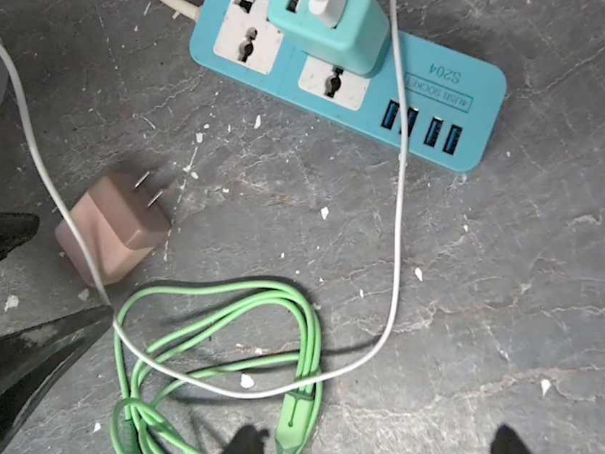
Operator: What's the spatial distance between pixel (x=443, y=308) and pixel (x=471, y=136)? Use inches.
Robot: It's about 3.4 inches.
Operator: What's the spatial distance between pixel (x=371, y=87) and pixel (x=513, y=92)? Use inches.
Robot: It's about 3.0 inches.
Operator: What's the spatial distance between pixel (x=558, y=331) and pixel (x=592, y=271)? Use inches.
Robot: It's about 1.3 inches.
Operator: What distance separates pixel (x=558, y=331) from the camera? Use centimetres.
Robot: Its depth is about 23.0 centimetres.
